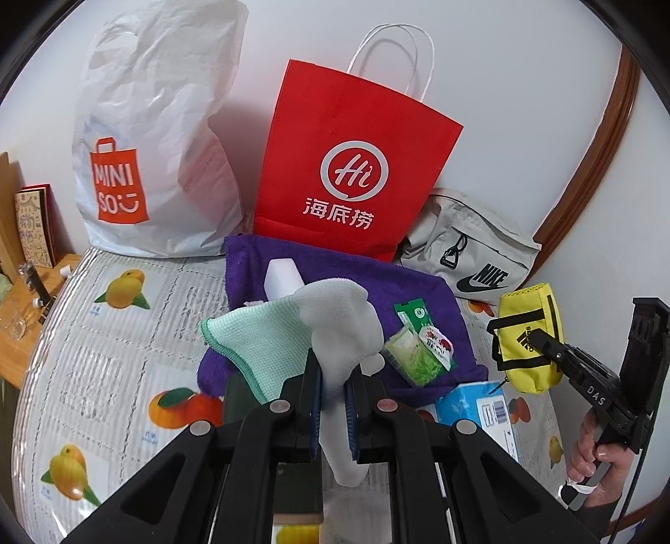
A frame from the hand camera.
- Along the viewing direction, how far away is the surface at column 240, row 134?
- 0.332 meters
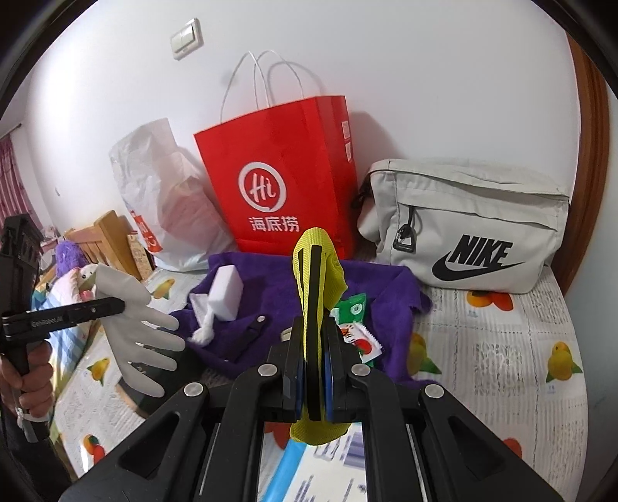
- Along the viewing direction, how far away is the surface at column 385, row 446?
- 0.042 meters
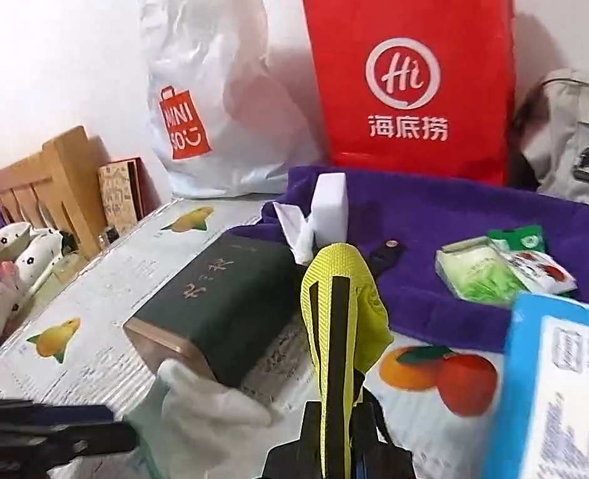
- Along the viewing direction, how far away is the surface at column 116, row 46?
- 0.731 meters
